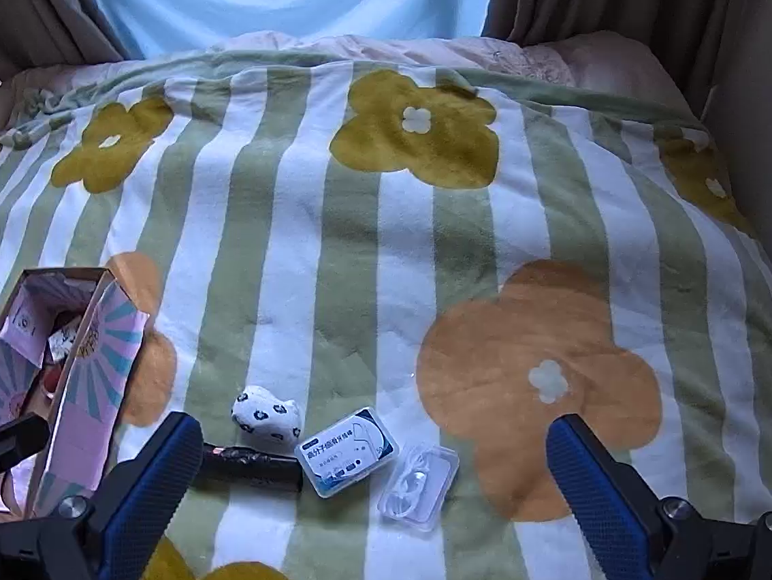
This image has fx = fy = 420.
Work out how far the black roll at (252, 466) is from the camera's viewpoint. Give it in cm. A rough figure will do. approx. 37 centimetres
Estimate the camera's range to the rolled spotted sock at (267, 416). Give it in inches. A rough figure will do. approx. 15 inches
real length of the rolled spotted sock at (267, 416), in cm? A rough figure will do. approx. 7 centimetres
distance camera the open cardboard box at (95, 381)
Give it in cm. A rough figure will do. approx. 36 centimetres
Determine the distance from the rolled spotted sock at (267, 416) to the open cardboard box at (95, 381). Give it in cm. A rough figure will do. approx. 19 centimetres
